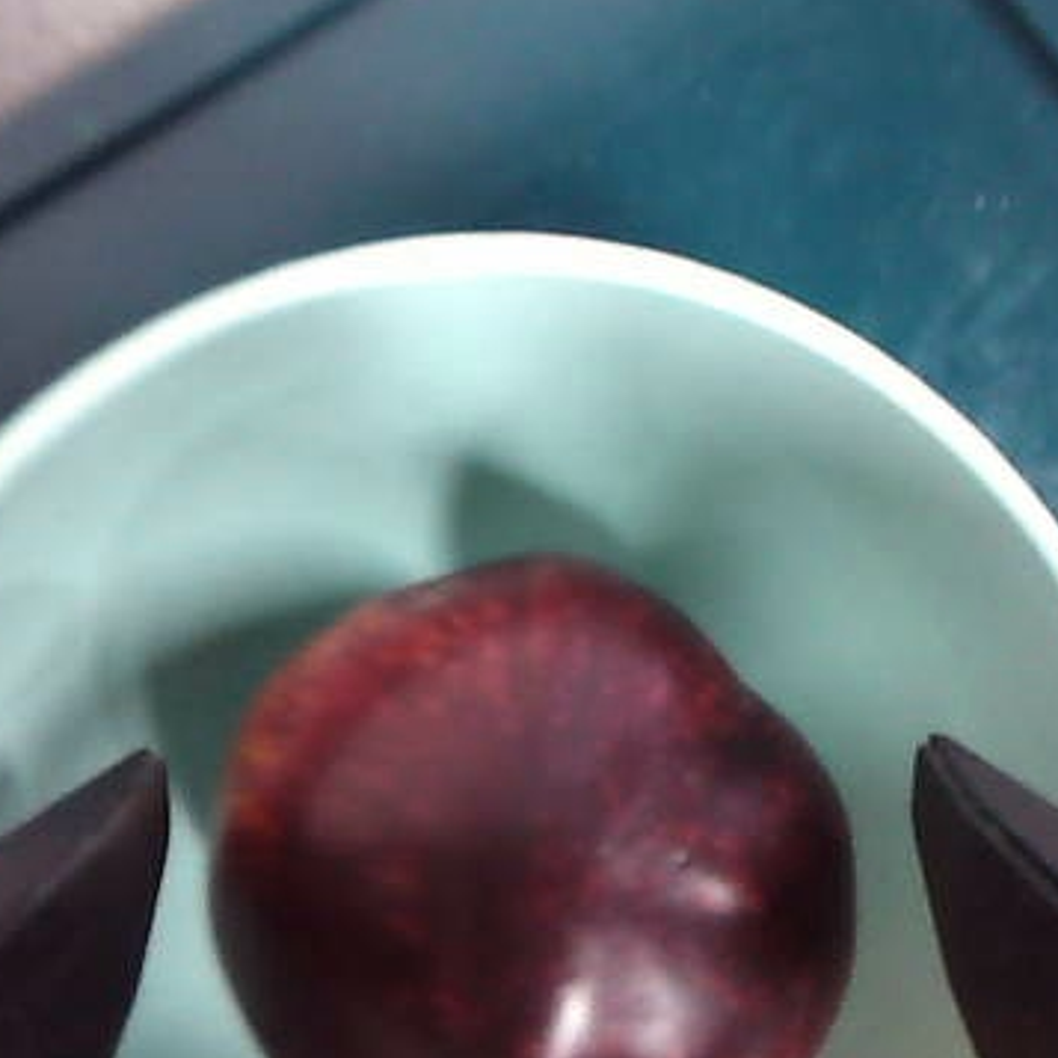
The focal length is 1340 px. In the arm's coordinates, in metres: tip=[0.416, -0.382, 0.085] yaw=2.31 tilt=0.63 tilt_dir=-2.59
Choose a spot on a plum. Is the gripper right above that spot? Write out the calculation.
Plum: at (531, 866)
Spot straight below the gripper: (557, 781)
Offset right in the image ~ -0.005 m
Offset up in the image ~ -0.008 m
Image right, in the arm's axes = (cos(yaw), sin(yaw)) = (cos(2.31), sin(2.31)) = (-0.674, 0.739)
Image up, in the arm's axes = (-sin(yaw), cos(yaw)) = (-0.739, -0.674)
Move = offset right * image right + offset up * image up = -0.005 * (-0.674, 0.739) + (-0.008) * (-0.739, -0.674) = (0.009, 0.002) m
New position = tip + move = (0.416, -0.382) + (0.009, 0.002) = (0.425, -0.380) m
Distance to move = sqrt(0.009**2 + 0.002**2) = 0.009 m
Lined up (within 0.02 m)? 0.009 < 0.02, so yes
